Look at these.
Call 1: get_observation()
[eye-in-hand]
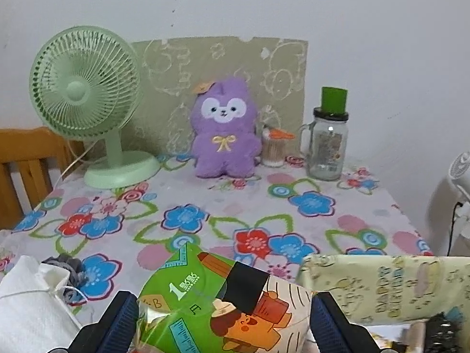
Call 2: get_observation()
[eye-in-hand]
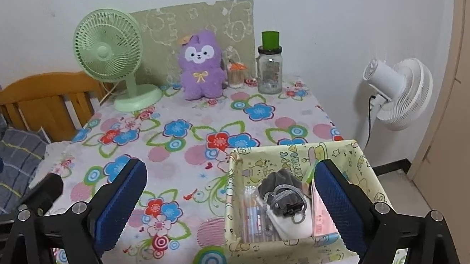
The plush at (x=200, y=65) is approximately 12.8 centimeters in width.
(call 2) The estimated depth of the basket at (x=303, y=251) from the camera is 18.0 centimeters.
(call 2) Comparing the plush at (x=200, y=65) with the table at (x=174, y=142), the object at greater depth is the plush.
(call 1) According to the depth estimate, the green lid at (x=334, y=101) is 50.0 centimeters from the camera.
